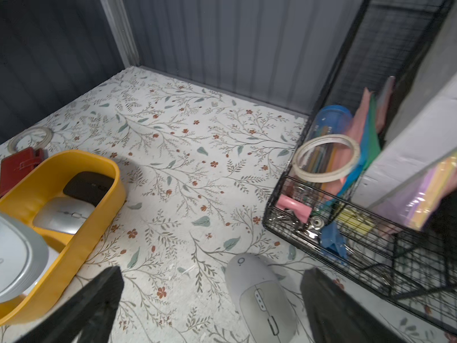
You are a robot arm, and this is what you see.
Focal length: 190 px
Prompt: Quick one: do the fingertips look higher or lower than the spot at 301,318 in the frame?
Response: In the frame, the fingertips appear higher than the spot at 301,318.

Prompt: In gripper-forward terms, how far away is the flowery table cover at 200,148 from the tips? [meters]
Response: Approximately 0.356 m.

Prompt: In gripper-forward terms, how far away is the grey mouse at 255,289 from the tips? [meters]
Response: Approximately 0.090 m.

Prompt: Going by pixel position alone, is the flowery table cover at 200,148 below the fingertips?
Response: No.

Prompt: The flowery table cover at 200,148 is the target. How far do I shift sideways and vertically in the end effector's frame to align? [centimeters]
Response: Move 3.6 cm to the left and 7.2 cm down.

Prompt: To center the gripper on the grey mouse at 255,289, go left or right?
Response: Looks like right.

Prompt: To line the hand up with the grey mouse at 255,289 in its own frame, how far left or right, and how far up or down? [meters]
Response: The alignment correction needed for the grey mouse at 255,289 in gripper coordinates is 0.051 m to the right and 0.147 m down.

